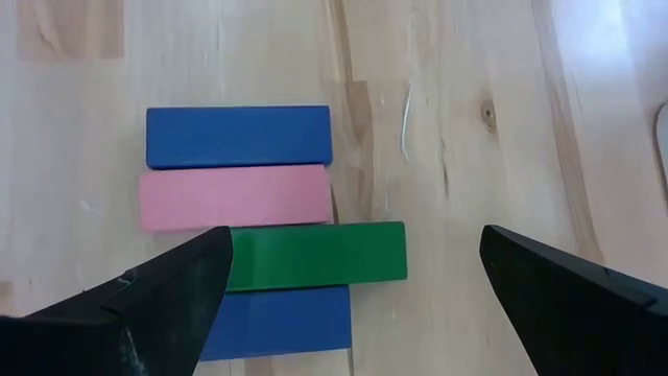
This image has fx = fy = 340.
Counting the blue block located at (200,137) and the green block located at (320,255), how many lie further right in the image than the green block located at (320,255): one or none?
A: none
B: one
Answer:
A
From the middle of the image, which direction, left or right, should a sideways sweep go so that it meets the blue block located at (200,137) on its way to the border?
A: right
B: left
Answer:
B
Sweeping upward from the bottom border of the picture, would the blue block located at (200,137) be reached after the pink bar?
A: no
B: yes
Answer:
B
